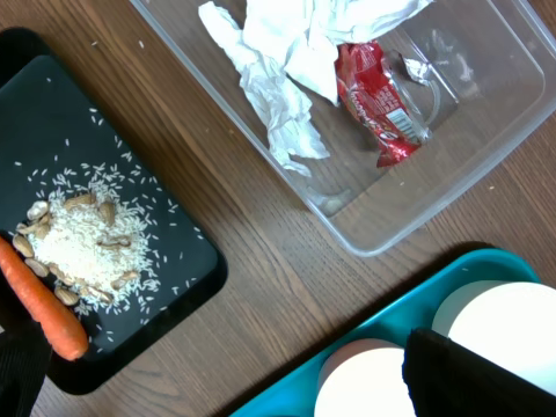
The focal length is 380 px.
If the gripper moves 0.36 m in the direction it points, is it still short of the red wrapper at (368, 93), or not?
No.
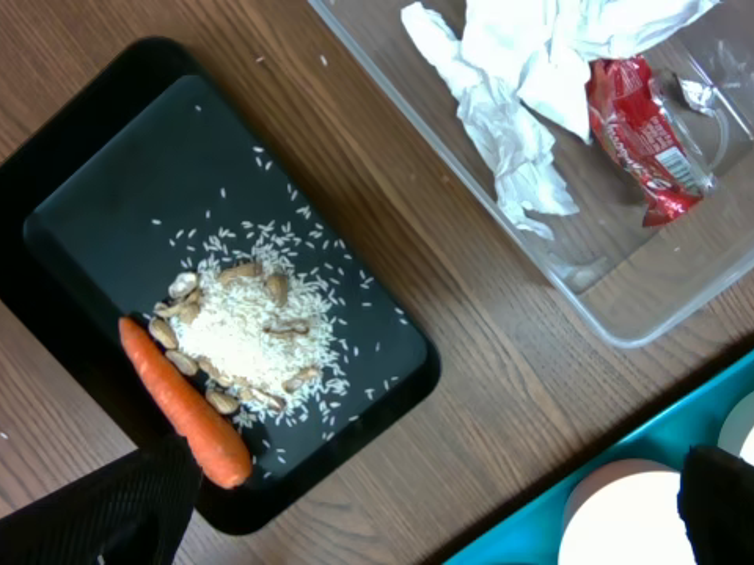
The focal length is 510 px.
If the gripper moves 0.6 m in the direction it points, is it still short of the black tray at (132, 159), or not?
No.
